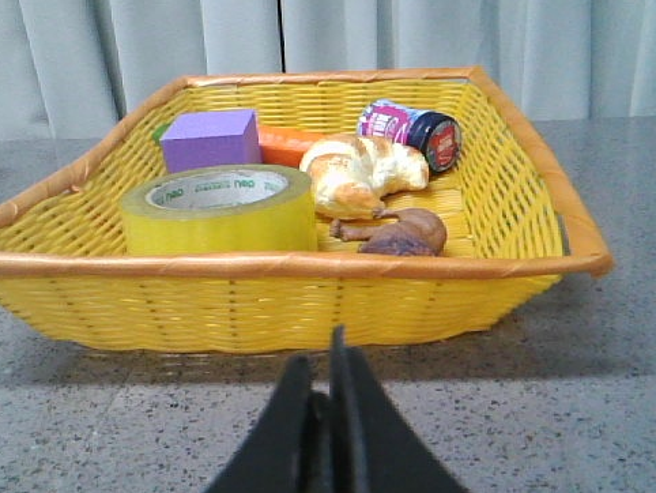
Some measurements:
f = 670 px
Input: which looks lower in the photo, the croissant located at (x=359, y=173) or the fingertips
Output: the fingertips
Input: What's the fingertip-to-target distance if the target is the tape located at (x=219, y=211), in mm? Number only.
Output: 238
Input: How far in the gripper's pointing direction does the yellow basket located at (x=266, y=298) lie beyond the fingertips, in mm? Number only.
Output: 158
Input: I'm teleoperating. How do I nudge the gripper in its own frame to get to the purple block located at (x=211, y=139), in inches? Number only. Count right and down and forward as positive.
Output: -3.1, 1.6, 14.2
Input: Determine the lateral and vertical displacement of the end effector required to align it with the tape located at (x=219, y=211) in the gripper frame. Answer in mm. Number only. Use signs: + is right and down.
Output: -53, 46
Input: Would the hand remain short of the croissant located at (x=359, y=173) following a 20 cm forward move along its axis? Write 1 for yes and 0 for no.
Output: 1
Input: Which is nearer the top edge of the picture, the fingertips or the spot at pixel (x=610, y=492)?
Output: the fingertips
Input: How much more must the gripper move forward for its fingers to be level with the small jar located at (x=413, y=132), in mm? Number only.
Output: 409
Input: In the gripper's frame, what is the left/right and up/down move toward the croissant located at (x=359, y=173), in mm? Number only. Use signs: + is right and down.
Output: 26, 60
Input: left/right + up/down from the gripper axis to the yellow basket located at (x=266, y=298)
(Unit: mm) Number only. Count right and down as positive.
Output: -25, 60
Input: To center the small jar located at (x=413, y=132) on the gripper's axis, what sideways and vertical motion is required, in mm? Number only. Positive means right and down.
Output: 70, 46
